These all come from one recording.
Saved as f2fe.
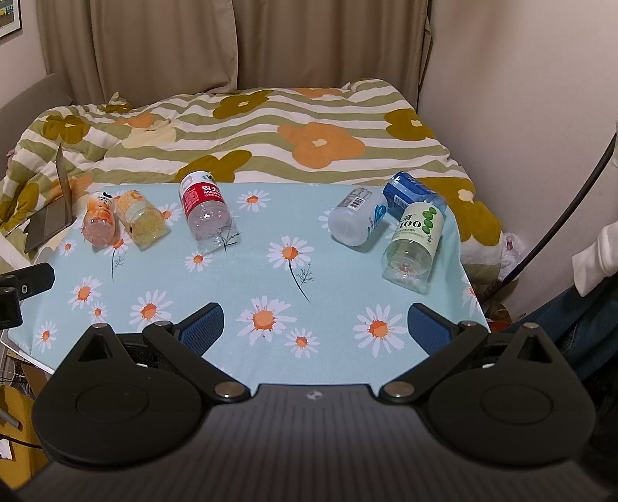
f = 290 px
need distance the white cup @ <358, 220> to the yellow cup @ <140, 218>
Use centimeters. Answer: 30.0 cm.
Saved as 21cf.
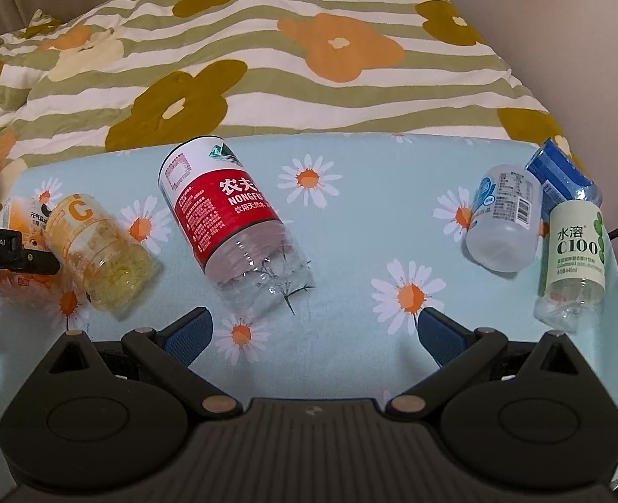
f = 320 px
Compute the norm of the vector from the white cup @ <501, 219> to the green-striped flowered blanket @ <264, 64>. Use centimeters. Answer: 51.2 cm.
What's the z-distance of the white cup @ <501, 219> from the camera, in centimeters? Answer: 20.2 cm.
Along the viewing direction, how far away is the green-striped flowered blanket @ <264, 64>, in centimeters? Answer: 52.5 cm.
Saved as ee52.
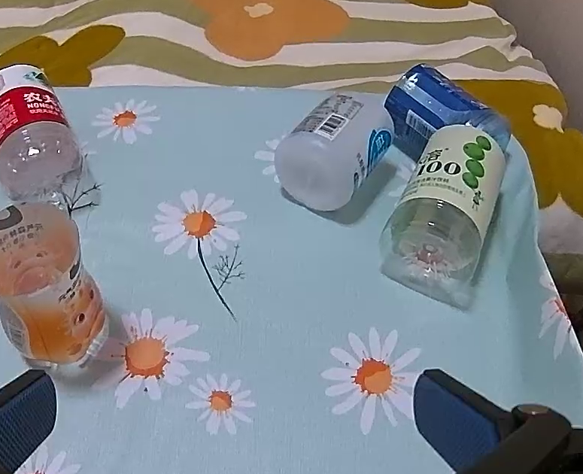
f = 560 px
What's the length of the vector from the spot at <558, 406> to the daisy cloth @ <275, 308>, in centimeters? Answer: 17.7 cm.
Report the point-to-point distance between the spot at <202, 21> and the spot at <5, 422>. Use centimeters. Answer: 81.8 cm.
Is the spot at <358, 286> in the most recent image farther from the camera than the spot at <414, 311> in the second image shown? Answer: Yep.
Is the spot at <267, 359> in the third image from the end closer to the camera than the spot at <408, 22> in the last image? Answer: Yep.
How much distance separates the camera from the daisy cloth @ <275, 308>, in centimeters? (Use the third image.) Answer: 33.8 cm.
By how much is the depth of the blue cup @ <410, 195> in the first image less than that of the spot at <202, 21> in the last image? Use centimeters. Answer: 42.7 cm.
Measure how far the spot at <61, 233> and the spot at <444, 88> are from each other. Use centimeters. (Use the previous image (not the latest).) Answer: 67.1 cm.
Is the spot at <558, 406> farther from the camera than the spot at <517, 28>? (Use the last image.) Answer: Nope.
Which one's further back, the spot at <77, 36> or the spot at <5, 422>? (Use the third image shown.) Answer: The spot at <77, 36>.
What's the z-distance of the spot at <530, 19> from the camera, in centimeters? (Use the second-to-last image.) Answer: 56.9 cm.
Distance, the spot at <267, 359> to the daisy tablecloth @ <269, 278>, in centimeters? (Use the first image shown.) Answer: 10.5 cm.
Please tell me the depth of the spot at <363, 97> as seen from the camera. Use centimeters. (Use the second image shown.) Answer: 55.3 cm.
